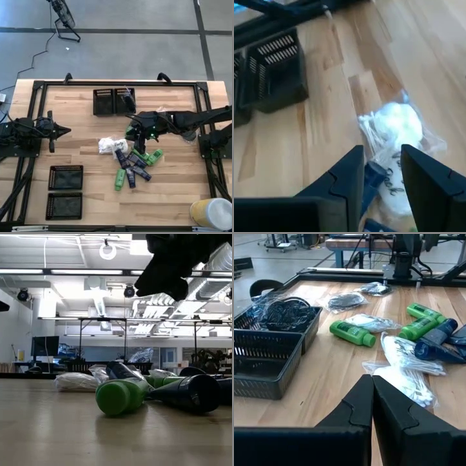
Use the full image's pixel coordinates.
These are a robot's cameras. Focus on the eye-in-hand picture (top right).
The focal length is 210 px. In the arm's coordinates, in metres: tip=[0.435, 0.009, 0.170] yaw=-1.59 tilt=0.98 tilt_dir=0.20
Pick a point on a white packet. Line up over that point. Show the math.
White packet: pixel (393, 126)
Going straight down, the gripper lands at: (418, 208)
Offset right in the picture ~ -0.017 m
Offset up in the picture ~ 0.098 m
Picture right, in the arm's axes = (cos(yaw), sin(yaw)) = (cos(-1.59), sin(-1.59)) = (-0.019, -1.000)
Picture up, in the arm's axes = (-sin(yaw), cos(yaw)) = (1.000, -0.019)
Move = offset right * picture right + offset up * picture up = -0.017 * (-0.019, -1.000) + 0.098 * (1.000, -0.019) = (0.098, 0.015) m
Target = tip + move = (0.435, 0.009) + (0.098, 0.015) = (0.533, 0.024) m
Length of the move = sqrt(0.098**2 + 0.015**2) = 0.099 m
Lined up before the move (within 0.02 m)? 0.099 >= 0.02, so no
